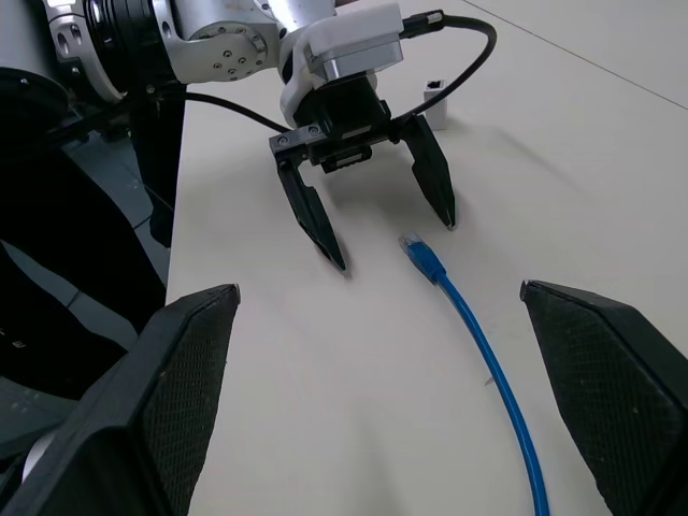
Operator: Estimate depth: point (418, 389). Use a full sentence.
Robot: The camera is separated from point (418, 389) by 199 millimeters.
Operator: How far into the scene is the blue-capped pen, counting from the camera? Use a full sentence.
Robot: I don't see the blue-capped pen anywhere in the frame.
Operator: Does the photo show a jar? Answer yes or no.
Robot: no
